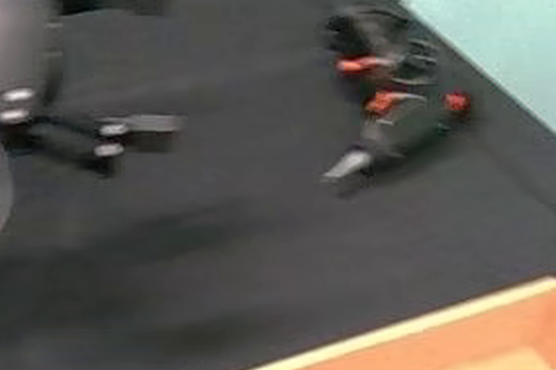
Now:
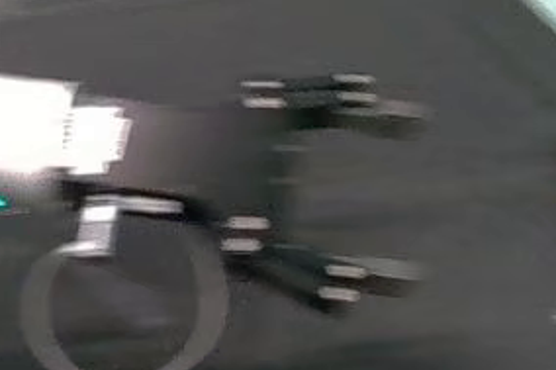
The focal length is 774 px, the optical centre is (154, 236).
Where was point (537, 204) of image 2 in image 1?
[304, 86]
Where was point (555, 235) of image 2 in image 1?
[320, 110]
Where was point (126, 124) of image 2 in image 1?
out of view
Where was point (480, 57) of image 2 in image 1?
out of view
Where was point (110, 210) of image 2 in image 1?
out of view
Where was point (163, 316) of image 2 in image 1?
out of view
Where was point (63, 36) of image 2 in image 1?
out of view
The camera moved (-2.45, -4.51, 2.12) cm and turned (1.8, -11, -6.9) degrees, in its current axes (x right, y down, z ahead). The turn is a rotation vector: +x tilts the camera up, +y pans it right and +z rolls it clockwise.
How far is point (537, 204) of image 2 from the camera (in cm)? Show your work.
In image 1: (304, 86)
Lens distortion: small
With the camera's turn undone = (304, 86) rotated by (-1.8, 11, 6.9) degrees = (481, 132)
Parallax in y = 132 - 204 = -72 px
Pixels from centre = 132 - 236 = -104 px
Depth = (focal length * move down - pixels from centre * move ahead) / parallax = (774 * (-4.51) - (-104) * 2.12) / (-72) = (-3490.74 - (-220.48)) / (-72) = -3270.26 / (-72) = 45.4 cm
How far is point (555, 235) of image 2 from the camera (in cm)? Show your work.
In image 1: (320, 110)
Lens distortion: small
With the camera's turn undone = (320, 110) rotated by (-1.8, 11, 6.9) degrees = (496, 159)
Parallax in y = 159 - 235 = -76 px
Pixels from centre = 159 - 236 = -77 px
Depth = (focal length * move down - pixels from centre * move ahead) / parallax = (774 * (-4.51) - (-77) * 2.12) / (-76) = (-3490.74 - (-163.24)) / (-76) = -3327.5 / (-76) = 43.8 cm
